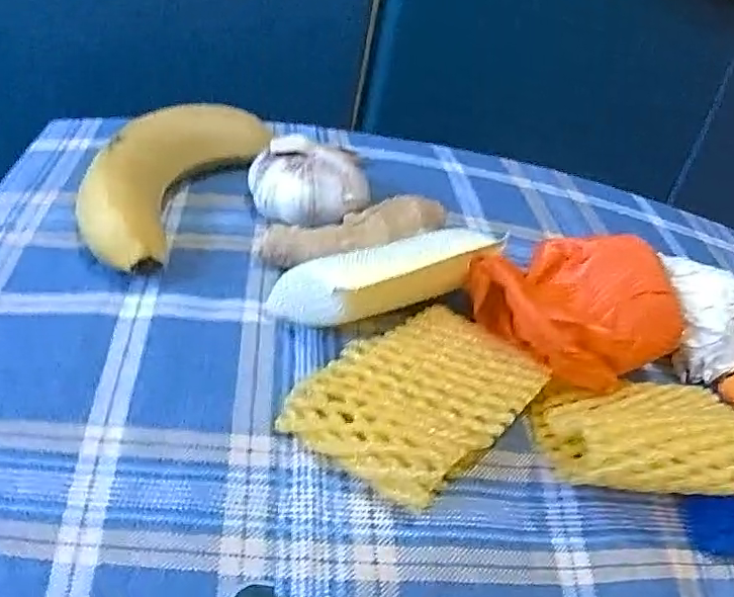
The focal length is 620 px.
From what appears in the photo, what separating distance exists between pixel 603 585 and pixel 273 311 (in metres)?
0.155

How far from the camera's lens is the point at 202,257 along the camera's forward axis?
0.864 ft

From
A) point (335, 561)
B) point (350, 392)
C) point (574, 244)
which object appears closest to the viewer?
point (335, 561)

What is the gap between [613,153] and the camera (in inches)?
27.24

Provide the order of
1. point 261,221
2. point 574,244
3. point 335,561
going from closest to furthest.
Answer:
point 335,561
point 574,244
point 261,221

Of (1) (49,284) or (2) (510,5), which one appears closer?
(1) (49,284)

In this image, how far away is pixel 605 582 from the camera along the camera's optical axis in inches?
6.97

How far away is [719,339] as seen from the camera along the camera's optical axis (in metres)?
0.251

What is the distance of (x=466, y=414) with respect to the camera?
7.89 inches

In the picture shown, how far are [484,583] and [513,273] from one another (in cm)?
10.5

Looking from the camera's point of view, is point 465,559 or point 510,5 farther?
point 510,5

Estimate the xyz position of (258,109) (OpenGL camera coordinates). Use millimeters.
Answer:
(-87, 166, -519)

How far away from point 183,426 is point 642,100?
2.162 ft

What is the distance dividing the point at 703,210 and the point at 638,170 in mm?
182

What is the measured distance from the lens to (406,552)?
0.172m

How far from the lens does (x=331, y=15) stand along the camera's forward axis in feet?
1.594

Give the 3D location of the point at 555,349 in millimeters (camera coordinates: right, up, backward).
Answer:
(65, -15, -208)

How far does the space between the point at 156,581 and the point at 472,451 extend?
0.103 metres

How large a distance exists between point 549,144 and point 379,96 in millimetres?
209

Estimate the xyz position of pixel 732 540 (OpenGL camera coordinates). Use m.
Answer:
(0.138, -0.077, -0.189)

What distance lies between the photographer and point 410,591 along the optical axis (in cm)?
16.2

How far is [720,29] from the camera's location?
2.002ft

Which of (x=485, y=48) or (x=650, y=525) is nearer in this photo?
(x=650, y=525)
